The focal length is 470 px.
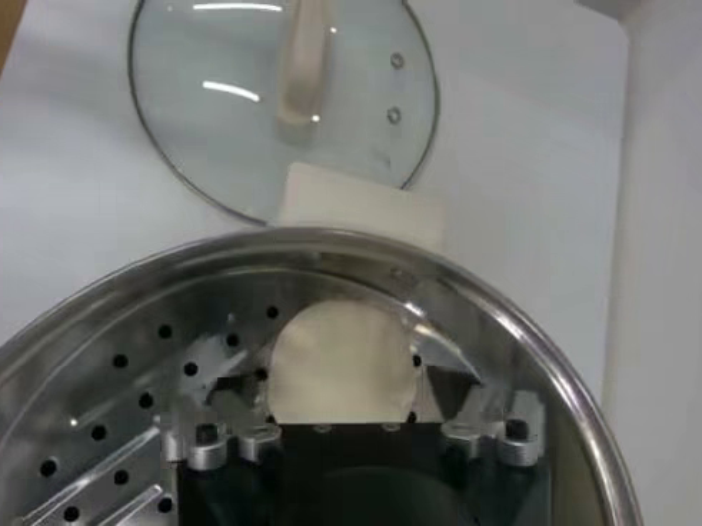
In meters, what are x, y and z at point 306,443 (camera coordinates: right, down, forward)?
(-0.015, 0.060, 0.153)

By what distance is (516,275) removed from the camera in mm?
469

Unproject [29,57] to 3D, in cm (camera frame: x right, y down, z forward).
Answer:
(-26.4, -16.8, 37.1)

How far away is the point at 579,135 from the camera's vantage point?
20.48 inches

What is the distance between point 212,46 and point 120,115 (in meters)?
0.102

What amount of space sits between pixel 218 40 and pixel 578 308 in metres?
0.430

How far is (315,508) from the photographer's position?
0.126m

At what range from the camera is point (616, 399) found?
1.569 feet

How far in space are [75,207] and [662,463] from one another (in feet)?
1.800

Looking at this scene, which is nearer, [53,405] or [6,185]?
[53,405]

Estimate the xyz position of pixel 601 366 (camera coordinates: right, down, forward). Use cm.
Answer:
(24.9, 10.4, 48.1)

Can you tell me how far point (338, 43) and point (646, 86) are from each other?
0.356m

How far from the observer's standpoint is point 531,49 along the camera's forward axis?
1.699ft

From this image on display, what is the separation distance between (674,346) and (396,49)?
381 millimetres

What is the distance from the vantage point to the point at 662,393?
444 millimetres

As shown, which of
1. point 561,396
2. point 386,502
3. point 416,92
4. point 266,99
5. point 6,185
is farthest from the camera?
point 416,92

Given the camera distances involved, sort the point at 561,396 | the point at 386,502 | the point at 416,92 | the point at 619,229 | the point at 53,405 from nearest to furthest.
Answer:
the point at 386,502
the point at 53,405
the point at 561,396
the point at 416,92
the point at 619,229

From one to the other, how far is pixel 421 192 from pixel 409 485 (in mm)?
345

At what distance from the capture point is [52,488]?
0.201 m

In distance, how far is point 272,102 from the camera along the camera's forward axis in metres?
0.423

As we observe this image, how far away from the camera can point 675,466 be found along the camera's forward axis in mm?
418

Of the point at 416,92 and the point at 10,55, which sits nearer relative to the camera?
the point at 10,55

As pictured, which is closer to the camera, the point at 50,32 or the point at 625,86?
the point at 50,32
